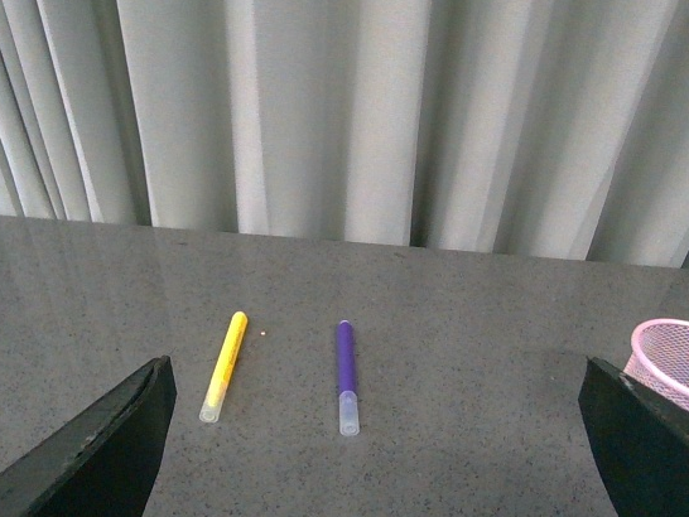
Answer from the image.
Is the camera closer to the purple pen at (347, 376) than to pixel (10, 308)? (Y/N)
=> Y
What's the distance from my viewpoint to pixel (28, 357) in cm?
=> Roughly 44cm from the viewpoint.
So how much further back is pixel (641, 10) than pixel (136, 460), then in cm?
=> About 44cm.
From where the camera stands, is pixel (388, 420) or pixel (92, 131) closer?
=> Pixel (388, 420) is closest.
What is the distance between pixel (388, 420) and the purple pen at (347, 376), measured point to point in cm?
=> 5cm
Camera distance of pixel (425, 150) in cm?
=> Looks like 63cm.
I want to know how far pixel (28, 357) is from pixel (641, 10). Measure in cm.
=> 68cm or so.
